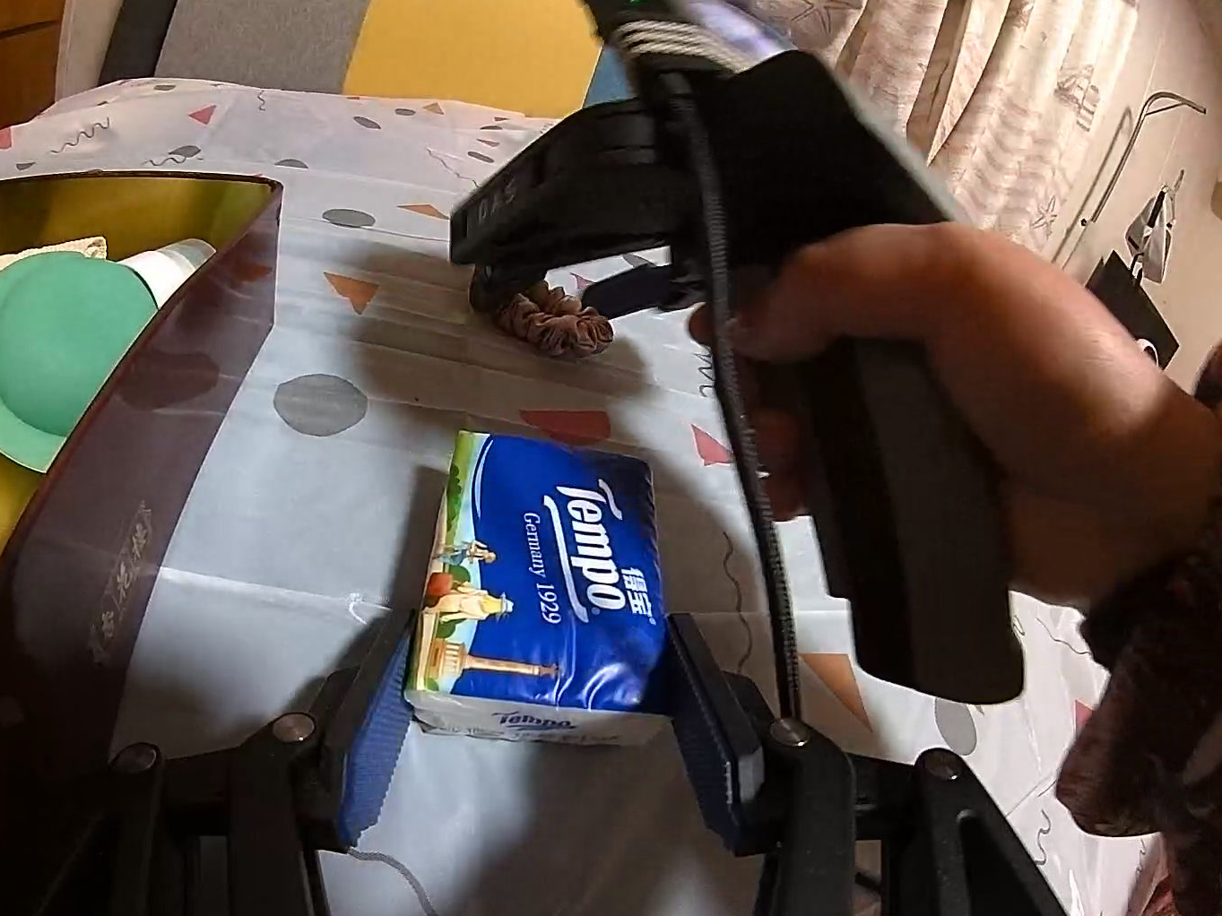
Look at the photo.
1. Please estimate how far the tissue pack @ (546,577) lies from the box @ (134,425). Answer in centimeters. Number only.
8.8
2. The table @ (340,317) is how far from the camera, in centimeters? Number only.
20.2
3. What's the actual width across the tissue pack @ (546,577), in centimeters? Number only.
5.0
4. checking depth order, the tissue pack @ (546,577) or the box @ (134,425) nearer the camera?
box
